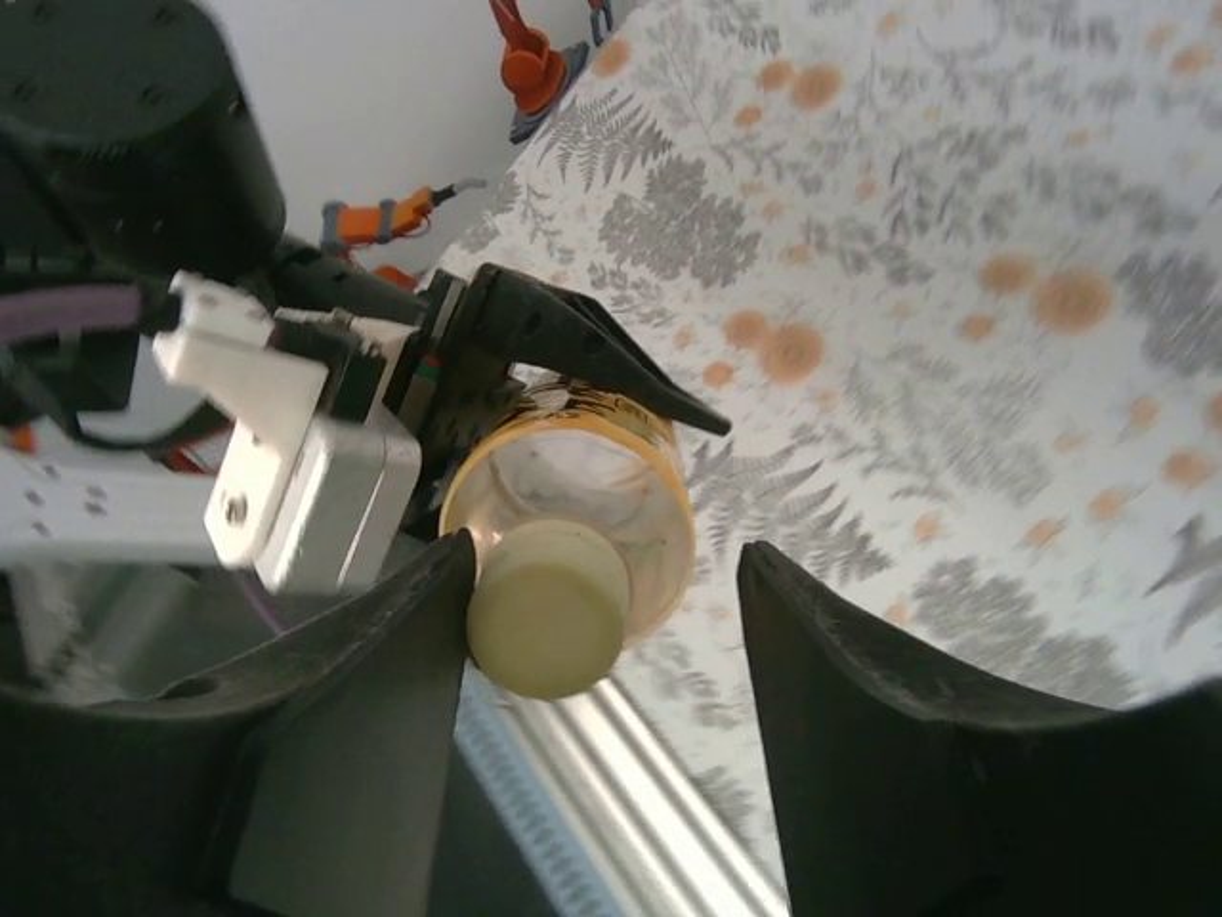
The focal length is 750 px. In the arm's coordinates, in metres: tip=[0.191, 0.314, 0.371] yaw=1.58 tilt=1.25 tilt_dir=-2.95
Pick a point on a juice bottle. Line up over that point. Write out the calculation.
Juice bottle: pixel (608, 480)
Spot straight below the gripper: (605, 552)
Error right in the image ≈ -0.009 m
Error up in the image ≈ 0.021 m
Image right, in the arm's axes = (cos(yaw), sin(yaw)) = (cos(1.58), sin(1.58)) = (-0.009, 1.000)
Image up, in the arm's axes = (-sin(yaw), cos(yaw)) = (-1.000, -0.009)
Move = error right * image right + error up * image up = -0.009 * (-0.009, 1.000) + 0.021 * (-1.000, -0.009) = (-0.021, -0.009) m
Target = tip + move = (0.191, 0.314) + (-0.021, -0.009) = (0.170, 0.305) m
Distance to move = sqrt((-0.021)^2 + (-0.009)^2) = 0.023 m
Already lined up (within 0.02 m)? 0.023 >= 0.02, so no
